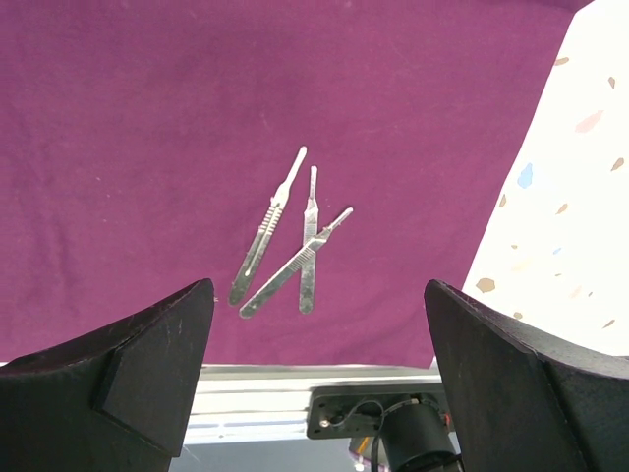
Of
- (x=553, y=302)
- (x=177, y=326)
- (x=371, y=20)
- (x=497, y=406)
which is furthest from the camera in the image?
(x=553, y=302)

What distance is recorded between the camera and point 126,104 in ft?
0.71

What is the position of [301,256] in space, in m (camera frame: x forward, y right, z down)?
(0.285, -0.016, 0.010)

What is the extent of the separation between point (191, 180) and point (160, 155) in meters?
0.02

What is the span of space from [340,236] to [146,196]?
133 mm

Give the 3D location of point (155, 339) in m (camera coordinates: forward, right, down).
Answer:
(0.098, -0.042, 0.025)

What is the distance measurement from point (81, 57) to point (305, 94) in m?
0.12

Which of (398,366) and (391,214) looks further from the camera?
(398,366)

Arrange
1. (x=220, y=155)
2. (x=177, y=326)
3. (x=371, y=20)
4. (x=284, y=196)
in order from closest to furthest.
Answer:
1. (x=177, y=326)
2. (x=371, y=20)
3. (x=220, y=155)
4. (x=284, y=196)

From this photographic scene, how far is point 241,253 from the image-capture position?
0.911 feet

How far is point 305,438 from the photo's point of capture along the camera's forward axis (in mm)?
401

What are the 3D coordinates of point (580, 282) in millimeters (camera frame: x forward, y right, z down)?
(347, 234, 37)

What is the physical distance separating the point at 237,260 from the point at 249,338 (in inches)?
3.09

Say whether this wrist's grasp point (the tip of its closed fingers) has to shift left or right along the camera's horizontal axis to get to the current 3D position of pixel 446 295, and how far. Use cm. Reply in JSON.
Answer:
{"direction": "right", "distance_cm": 4.2}

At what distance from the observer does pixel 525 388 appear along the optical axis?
76 millimetres

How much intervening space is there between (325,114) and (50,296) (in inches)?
9.12

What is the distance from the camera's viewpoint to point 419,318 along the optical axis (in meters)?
0.34

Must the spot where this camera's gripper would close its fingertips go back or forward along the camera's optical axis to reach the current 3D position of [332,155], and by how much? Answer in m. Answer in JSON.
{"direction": "forward", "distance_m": 0.101}

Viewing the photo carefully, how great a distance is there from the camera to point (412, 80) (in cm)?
23.3

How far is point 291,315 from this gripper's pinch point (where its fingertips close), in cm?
17.2

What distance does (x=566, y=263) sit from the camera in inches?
13.08

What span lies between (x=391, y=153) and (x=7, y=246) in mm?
259

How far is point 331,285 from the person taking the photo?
30.5cm

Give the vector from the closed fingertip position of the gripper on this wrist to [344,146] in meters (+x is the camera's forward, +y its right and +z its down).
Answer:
(0.099, 0.016, -0.079)

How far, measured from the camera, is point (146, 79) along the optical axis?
0.694ft

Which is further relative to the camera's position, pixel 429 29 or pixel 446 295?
pixel 429 29
